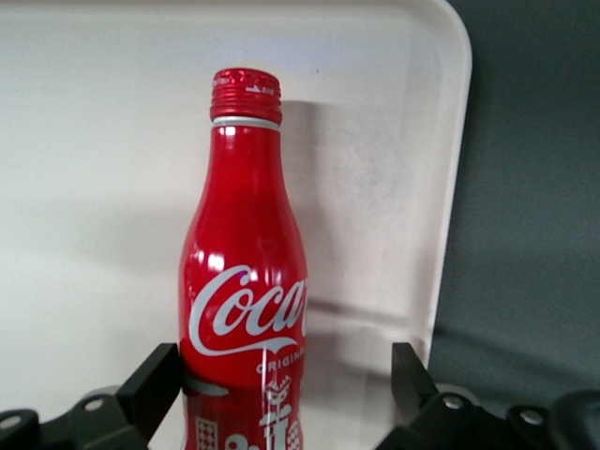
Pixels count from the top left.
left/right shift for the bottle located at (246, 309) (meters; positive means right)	-0.01
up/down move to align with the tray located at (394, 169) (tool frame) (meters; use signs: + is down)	-0.08
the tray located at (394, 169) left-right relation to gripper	right
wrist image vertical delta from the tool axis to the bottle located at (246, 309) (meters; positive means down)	-0.03
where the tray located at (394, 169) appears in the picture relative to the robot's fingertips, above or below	above
